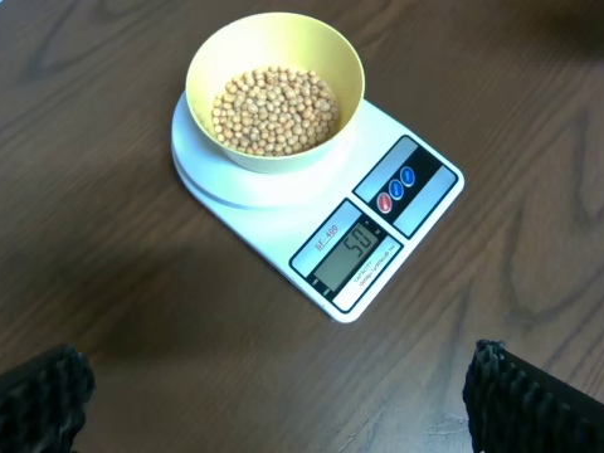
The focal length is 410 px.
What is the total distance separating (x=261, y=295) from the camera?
0.994 ft

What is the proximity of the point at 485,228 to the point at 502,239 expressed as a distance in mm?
15

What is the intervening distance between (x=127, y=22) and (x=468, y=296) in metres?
0.403

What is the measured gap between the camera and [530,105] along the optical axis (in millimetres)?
362

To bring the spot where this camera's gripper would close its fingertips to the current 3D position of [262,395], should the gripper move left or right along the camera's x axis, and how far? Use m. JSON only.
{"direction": "left", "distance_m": 0.022}

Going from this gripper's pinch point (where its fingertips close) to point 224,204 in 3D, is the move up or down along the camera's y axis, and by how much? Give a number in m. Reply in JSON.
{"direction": "up", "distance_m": 0.050}

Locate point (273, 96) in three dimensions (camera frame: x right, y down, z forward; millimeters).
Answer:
(-21, -97, 305)

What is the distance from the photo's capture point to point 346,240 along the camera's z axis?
29.8cm

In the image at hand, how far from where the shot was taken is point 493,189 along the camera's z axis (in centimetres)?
33.3

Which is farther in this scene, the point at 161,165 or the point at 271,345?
the point at 161,165

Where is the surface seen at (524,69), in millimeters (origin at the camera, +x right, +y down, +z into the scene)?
(199, -141, 375)

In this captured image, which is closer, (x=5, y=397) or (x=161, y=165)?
(x=5, y=397)

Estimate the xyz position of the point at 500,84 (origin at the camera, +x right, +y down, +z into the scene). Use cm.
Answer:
(17.5, -12.5, 36.9)

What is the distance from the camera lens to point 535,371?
0.083 m

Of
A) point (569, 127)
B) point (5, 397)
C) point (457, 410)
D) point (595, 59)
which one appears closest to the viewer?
point (5, 397)

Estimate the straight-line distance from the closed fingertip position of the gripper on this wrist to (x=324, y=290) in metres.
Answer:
0.193

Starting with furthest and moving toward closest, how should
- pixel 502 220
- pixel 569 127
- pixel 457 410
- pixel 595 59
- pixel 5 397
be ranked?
pixel 595 59
pixel 569 127
pixel 502 220
pixel 457 410
pixel 5 397

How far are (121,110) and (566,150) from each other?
385 mm

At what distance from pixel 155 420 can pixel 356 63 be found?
27.9 centimetres

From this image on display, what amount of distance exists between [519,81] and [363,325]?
260 millimetres

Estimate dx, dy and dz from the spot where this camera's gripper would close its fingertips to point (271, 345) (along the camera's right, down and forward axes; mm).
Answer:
(-16, 51, 195)

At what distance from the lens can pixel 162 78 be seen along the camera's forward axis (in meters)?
0.373

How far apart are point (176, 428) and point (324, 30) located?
0.960 ft

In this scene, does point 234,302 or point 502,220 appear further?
point 502,220

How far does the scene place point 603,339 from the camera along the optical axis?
293 millimetres

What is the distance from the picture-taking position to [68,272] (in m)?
0.308

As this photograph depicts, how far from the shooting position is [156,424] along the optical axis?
0.271 meters
